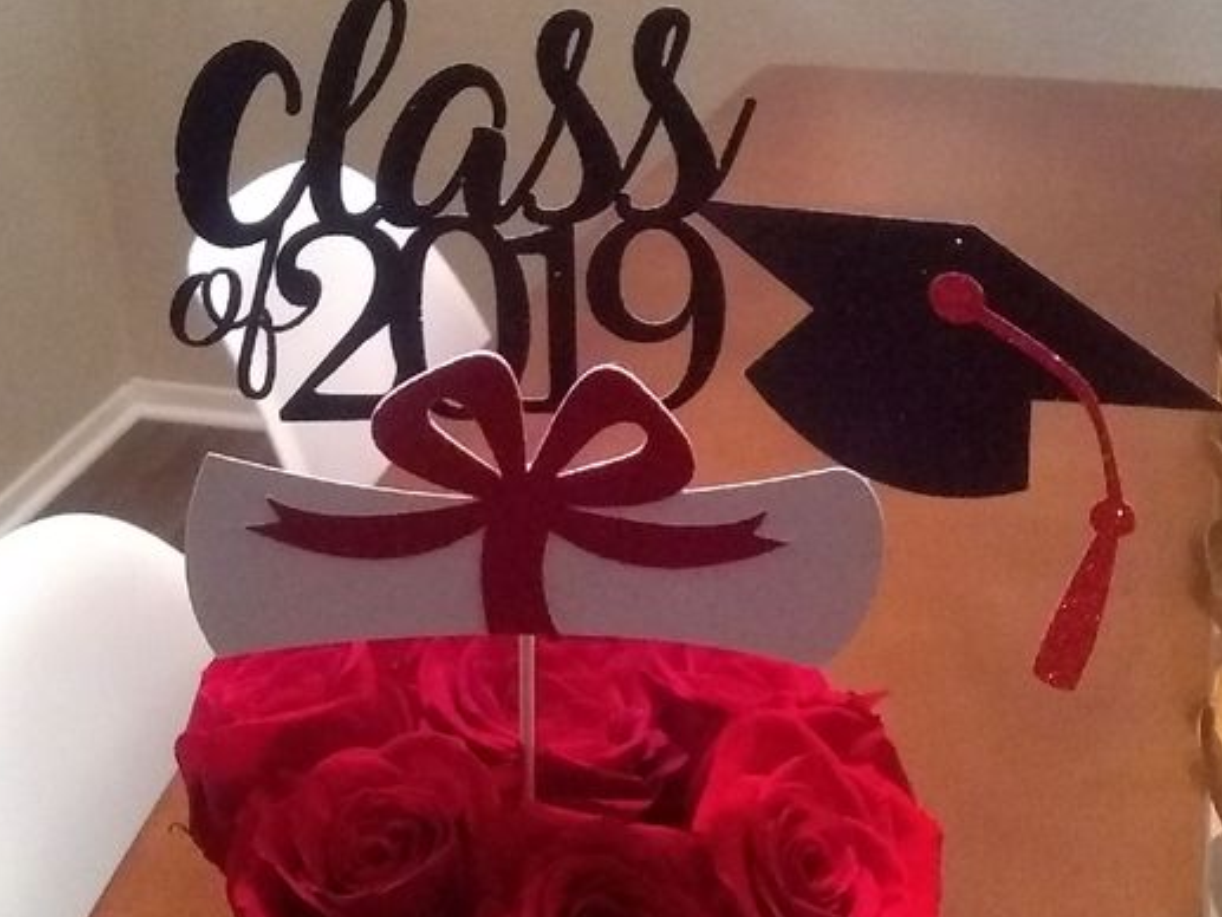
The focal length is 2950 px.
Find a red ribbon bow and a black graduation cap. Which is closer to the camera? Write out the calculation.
Red ribbon bow: at (525, 485), depth ~ 64.6 cm
Black graduation cap: at (932, 348), depth ~ 75.2 cm
Comparison: 64.6 < 75.2
Closer: red ribbon bow
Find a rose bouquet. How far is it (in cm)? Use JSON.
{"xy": [575, 885], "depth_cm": 62.6}
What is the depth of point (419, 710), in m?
0.676
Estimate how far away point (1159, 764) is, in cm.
96.5
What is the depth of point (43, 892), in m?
0.990
